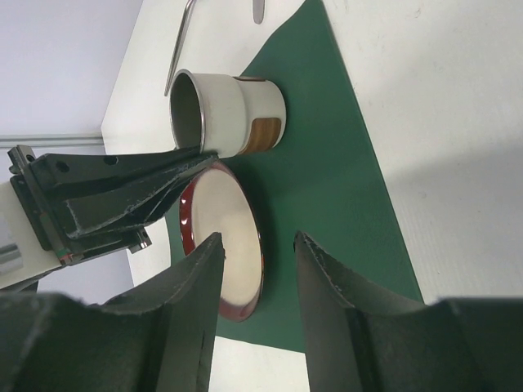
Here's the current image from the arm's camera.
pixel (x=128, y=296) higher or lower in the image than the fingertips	lower
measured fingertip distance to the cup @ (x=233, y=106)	137 mm
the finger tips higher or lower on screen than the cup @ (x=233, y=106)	lower
